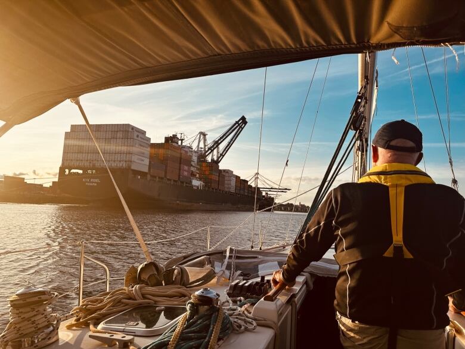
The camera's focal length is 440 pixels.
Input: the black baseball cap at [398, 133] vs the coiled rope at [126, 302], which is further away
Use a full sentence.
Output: Ranking the black baseball cap at [398, 133] and the coiled rope at [126, 302] by depth, the farther comes out as the coiled rope.
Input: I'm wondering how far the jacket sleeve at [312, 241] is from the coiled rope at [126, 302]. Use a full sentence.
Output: The coiled rope at [126, 302] and the jacket sleeve at [312, 241] sit about 0.99 metres from each other.
